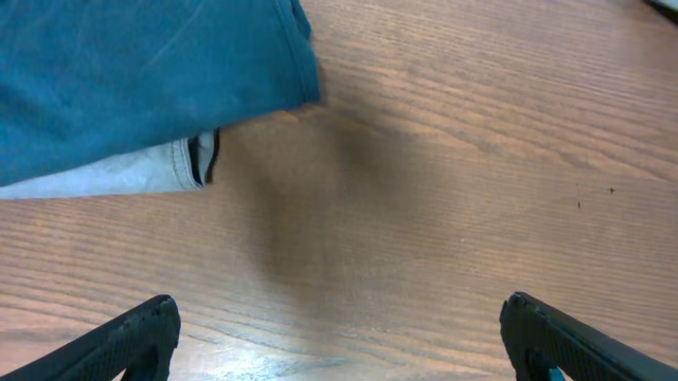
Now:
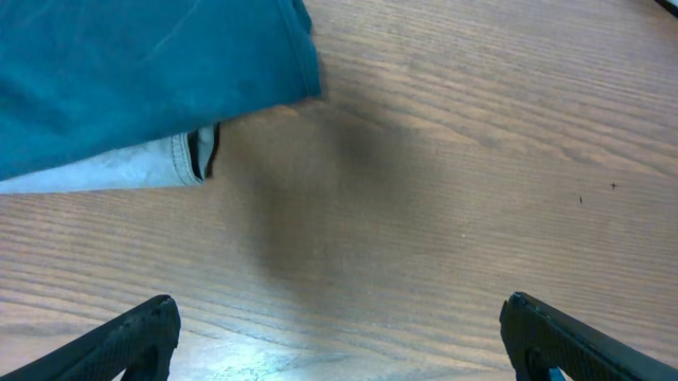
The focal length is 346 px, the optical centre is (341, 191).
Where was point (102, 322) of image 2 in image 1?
[102, 323]
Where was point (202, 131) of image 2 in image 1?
[202, 137]
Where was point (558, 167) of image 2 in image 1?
[556, 172]
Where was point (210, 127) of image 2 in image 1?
[210, 133]
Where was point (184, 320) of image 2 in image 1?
[184, 324]
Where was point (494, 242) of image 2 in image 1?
[493, 247]
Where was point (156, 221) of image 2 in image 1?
[156, 226]
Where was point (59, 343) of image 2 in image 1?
[59, 348]
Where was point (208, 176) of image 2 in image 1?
[208, 181]
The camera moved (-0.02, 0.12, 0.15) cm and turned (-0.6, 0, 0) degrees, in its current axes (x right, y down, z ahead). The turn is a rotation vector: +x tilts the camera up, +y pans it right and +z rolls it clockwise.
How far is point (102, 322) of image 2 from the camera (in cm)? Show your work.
Match in image 1: (102, 323)
Lens distortion: small
With the camera's turn undone = (102, 323) rotated by (0.6, 0, 0) degrees = (103, 319)
Shift in y = 319 - 322 = -3 px, too small to triangulate
Depth by eye ≈ 23.4 cm
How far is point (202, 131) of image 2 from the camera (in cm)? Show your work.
Match in image 1: (202, 137)
Lens distortion: small
With the camera's turn undone = (202, 137) rotated by (0.6, 0, 0) degrees = (202, 133)
Shift in y = 133 - 131 = 2 px, too small to triangulate
Depth by eye ≈ 25.6 cm
